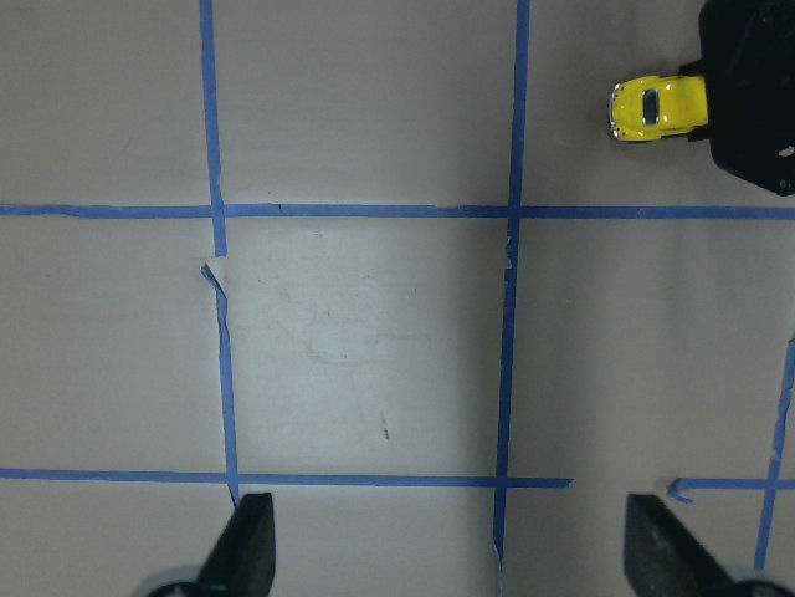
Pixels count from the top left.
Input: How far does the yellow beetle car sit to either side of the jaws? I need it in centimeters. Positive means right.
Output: 16.8
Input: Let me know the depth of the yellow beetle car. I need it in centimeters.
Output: 41.7
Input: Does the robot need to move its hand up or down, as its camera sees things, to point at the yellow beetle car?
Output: up
